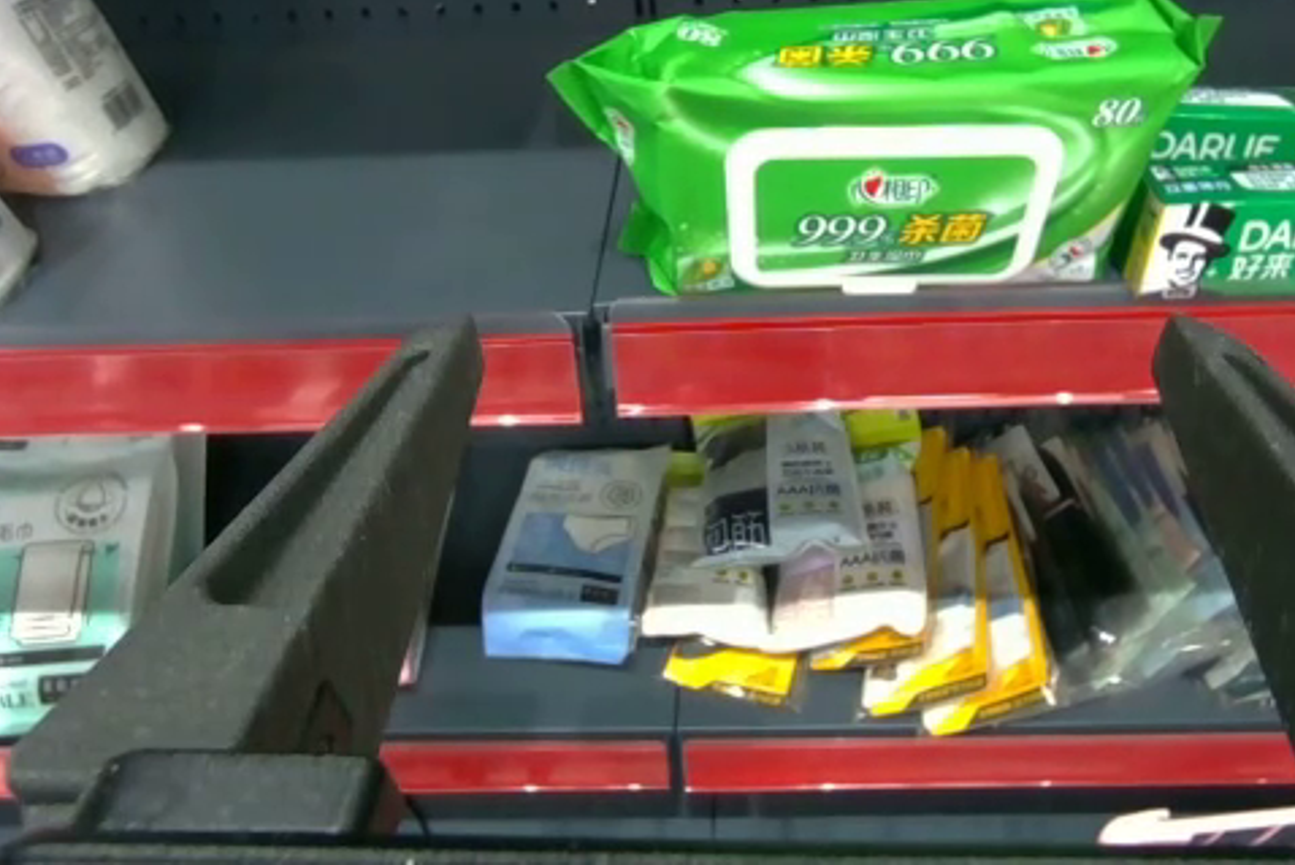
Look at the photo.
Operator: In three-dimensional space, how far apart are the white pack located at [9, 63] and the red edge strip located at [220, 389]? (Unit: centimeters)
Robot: 19.3 centimeters
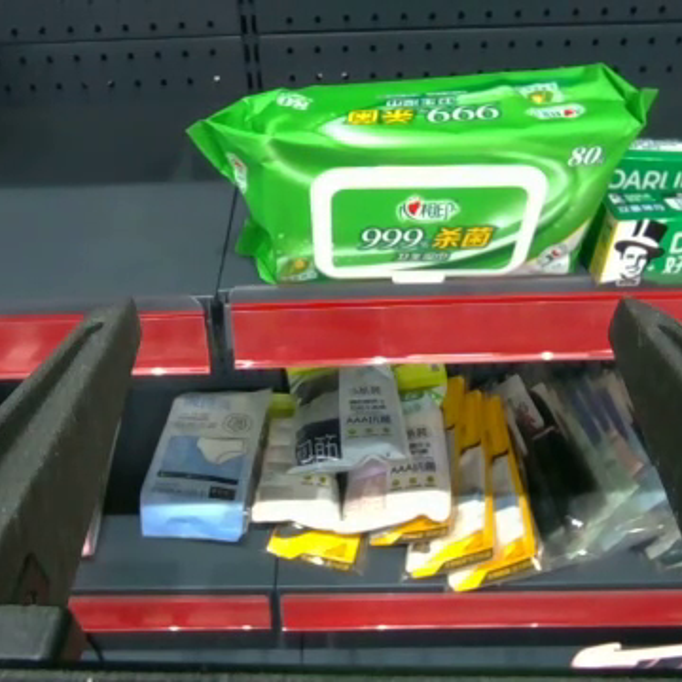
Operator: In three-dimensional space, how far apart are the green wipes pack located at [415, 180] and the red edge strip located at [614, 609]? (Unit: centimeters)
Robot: 68.0 centimeters
